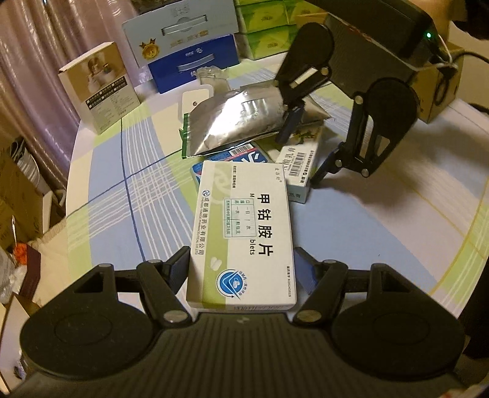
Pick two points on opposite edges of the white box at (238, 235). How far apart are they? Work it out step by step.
Real size ≈ 7.1 cm
Opposite edges: (192, 234), (291, 238)
Size in the image = √((291 − 192)² + (238 − 234)²) = 99 px
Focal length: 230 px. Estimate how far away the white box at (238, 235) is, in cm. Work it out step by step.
Distance = focal length × real size / size in the image = 230 × 7.1 / 99 = 16.5 cm
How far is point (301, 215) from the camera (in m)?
0.220
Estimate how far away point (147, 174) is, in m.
0.310
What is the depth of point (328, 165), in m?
0.205
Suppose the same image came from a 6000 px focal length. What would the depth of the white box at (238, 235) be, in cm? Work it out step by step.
Distance = focal length × real size / size in the image = 6000 × 7.1 / 99 = 430.3 cm
